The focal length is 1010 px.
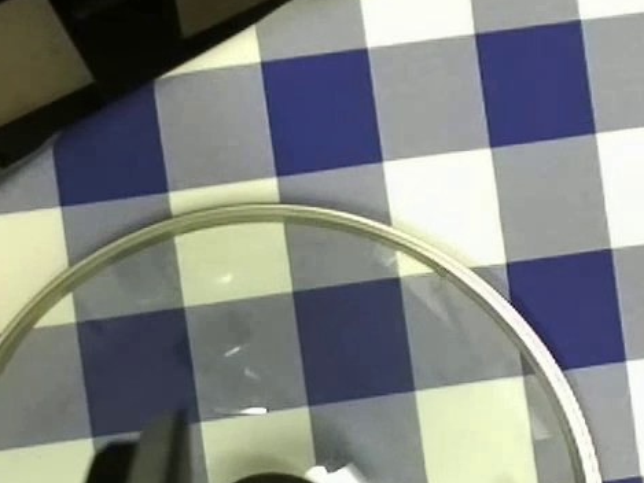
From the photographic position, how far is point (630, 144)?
0.388 metres

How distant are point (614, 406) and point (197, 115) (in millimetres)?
191

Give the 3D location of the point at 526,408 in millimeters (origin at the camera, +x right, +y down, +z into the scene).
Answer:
(77, 63, 378)

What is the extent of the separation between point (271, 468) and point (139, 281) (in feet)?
0.283

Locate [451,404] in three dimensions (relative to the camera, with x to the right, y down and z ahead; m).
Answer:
(0.048, 0.061, 0.377)

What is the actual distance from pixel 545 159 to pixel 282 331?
118mm

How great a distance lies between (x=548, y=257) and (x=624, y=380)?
5.5cm

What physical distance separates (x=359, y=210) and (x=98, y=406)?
4.84 inches

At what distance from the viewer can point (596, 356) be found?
1.258 feet

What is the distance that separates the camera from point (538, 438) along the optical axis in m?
0.378

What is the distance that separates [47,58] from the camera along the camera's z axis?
44.21 inches

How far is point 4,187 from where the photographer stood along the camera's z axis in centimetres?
37.6

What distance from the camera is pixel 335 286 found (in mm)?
378

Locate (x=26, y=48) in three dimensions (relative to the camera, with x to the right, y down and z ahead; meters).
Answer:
(-0.326, -0.212, 1.120)

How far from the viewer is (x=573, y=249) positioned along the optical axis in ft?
1.262

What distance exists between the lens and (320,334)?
377 millimetres

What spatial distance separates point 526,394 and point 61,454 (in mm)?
177

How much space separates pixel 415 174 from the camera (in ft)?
1.254
